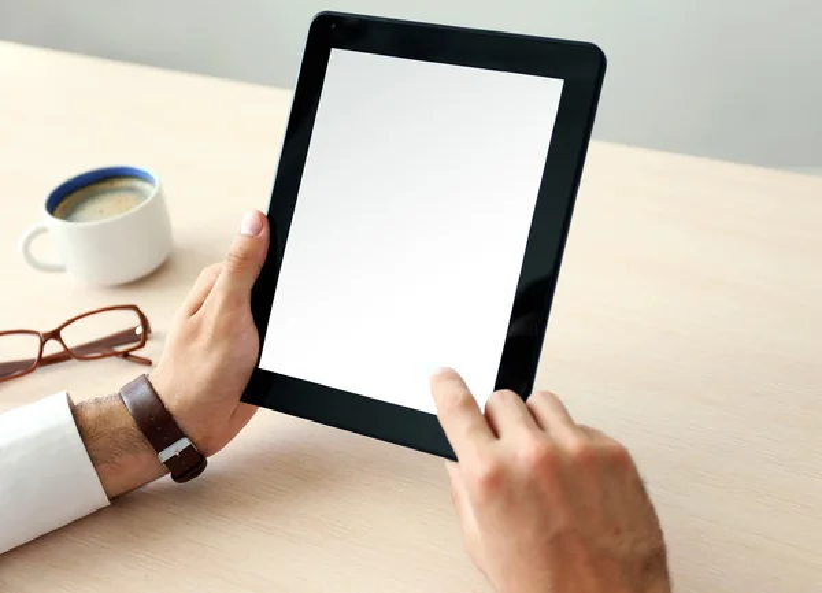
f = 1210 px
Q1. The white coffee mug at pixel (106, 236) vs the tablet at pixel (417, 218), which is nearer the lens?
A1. the tablet

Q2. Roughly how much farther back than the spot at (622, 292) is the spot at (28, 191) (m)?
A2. 0.142 meters

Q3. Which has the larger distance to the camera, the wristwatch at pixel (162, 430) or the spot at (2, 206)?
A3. the spot at (2, 206)

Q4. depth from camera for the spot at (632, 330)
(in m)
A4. 0.785 meters

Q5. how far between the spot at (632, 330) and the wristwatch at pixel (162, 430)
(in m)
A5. 0.305 meters

